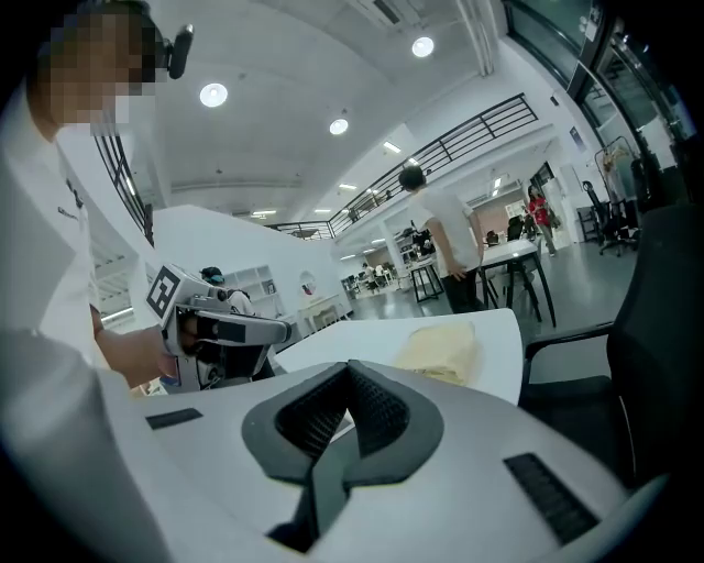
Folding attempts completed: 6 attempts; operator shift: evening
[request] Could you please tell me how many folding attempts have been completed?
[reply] 6 attempts
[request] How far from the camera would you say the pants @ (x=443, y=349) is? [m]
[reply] 0.39 metres.
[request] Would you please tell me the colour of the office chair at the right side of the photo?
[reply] The office chair on the right is black.
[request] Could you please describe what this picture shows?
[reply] A wide-angle view from a gripper shows a large indoor workspace with tables, chairs, several people and a railed upper level.
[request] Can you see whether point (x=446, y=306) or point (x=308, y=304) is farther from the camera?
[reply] Point (x=308, y=304).
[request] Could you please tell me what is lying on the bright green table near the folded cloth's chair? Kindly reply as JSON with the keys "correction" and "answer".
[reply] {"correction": "The table is white, not bright green.", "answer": "A pale yellow, cloth-like item is lying on it."}
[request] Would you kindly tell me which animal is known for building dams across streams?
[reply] Beavers are known for building dams across streams.
